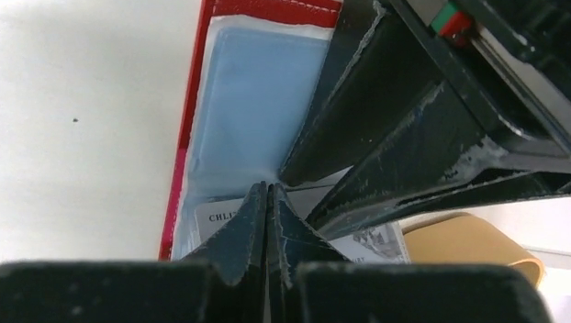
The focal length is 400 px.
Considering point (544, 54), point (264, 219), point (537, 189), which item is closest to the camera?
point (544, 54)

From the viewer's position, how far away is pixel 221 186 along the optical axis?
15.2 cm

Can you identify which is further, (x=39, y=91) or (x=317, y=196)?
(x=317, y=196)

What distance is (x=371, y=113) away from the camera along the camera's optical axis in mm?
134

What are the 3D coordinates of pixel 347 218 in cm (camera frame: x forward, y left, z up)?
(12.9, -2.0, -1.8)

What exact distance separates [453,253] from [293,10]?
0.479 feet

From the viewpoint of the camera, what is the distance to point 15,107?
0.352 ft

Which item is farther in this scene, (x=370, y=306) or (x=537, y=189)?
(x=537, y=189)

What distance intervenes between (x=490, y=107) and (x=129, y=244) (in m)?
0.129

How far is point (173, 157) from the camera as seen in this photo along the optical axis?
0.138 metres

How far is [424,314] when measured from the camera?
32 millimetres

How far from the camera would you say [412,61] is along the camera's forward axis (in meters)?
0.120

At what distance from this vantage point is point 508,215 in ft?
0.887

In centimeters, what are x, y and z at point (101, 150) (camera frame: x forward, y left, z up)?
(12.5, 5.9, 0.3)

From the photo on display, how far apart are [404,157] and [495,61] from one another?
3.0cm

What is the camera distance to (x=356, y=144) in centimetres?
14.5

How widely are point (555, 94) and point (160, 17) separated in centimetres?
9.8

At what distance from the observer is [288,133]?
153 mm

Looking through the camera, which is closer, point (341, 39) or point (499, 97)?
point (499, 97)

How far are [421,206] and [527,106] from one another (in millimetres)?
61

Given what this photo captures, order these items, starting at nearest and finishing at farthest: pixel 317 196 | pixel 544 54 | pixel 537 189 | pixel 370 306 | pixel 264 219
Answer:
pixel 370 306 → pixel 544 54 → pixel 264 219 → pixel 537 189 → pixel 317 196

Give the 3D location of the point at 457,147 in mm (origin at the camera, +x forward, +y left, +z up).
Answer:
(87, -37, 3)
